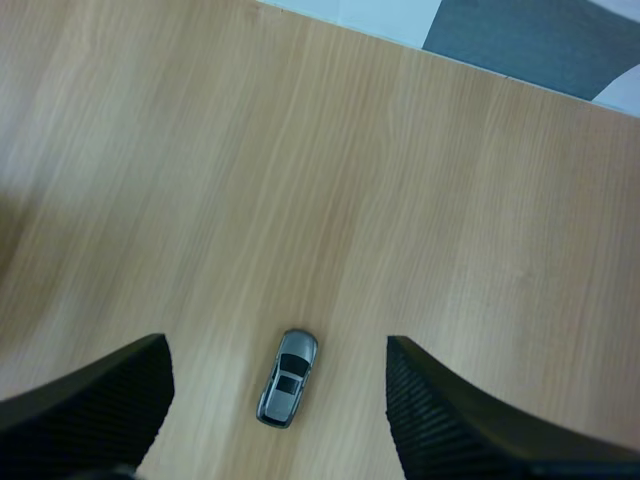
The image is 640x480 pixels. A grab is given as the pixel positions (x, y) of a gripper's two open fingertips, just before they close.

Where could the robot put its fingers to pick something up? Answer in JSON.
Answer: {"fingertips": [[257, 362], [318, 387]]}

